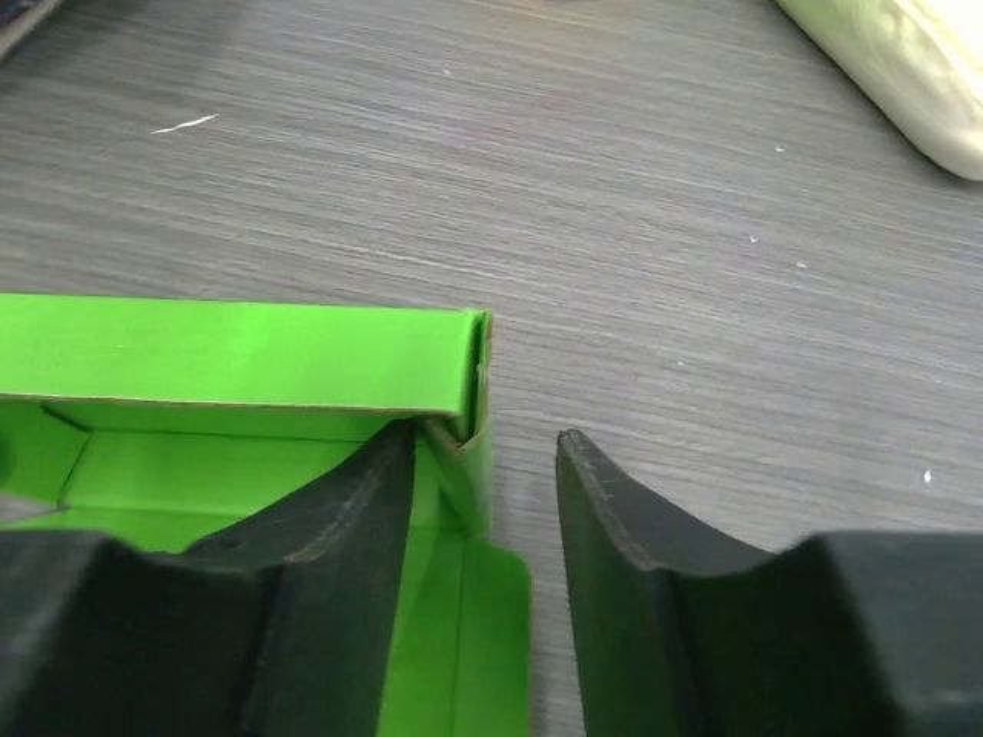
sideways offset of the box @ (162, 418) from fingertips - Left 9 cm
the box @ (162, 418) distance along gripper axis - 2 cm
